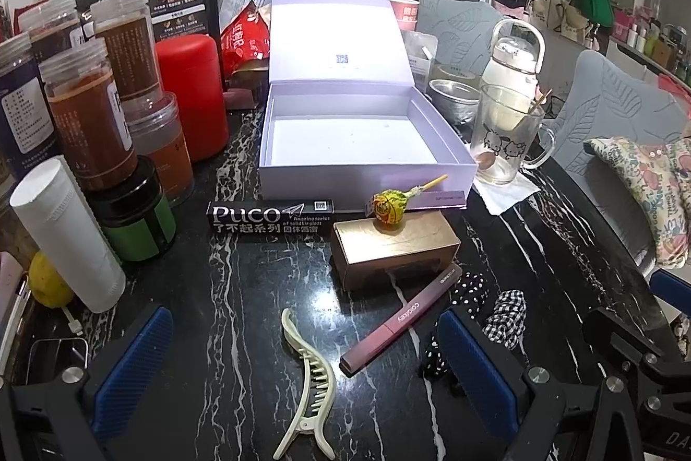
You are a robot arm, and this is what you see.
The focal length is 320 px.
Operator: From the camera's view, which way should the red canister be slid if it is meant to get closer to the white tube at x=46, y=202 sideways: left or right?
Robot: left
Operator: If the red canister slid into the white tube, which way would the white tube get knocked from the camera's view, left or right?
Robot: left
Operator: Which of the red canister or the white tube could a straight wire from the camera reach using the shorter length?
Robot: the white tube
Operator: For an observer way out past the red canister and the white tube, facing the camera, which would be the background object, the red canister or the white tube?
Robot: the white tube
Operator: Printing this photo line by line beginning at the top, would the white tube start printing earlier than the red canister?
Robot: no
